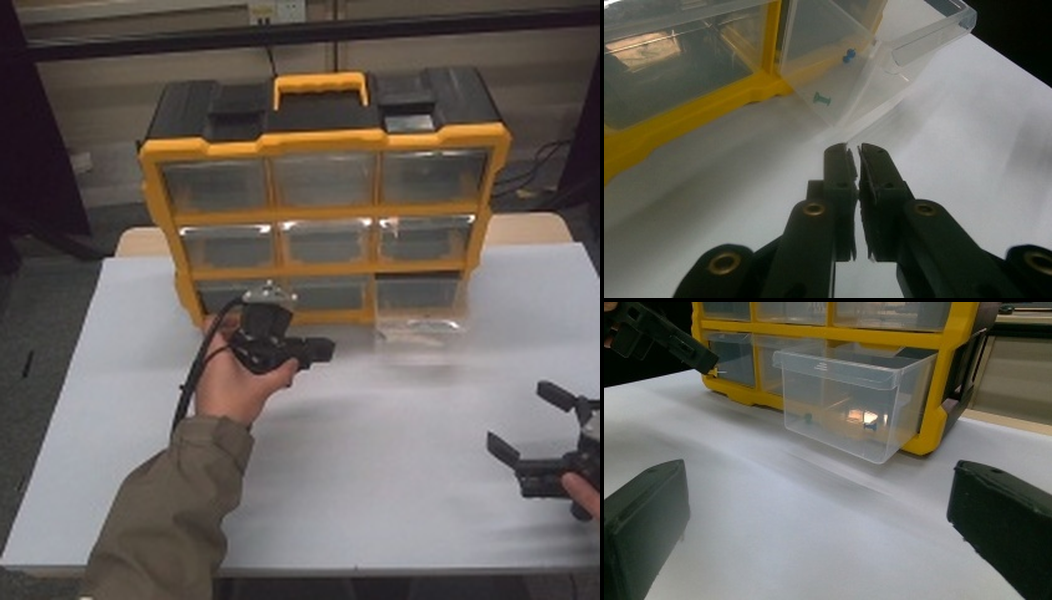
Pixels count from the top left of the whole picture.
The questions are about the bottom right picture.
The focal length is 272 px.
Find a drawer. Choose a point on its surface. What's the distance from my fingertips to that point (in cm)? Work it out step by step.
Where the fingertips would meet: at (814, 466), depth ≈ 11.2 cm
Drawer: at (853, 408), depth ≈ 22.6 cm
Forward = object depth − fingertip depth = 22.6 − 11.2 = 11.4 cm
Right of the fingertips ≈ 4.2 cm
Down from the fingertips ≈ -4.2 cm
Total distance = √(forward² + right² + down²) = √(11.4² + 4.2² + (-4.2)²) = 12.9 cm
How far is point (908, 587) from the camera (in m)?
0.155
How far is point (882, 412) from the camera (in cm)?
21.2
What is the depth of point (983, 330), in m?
0.260
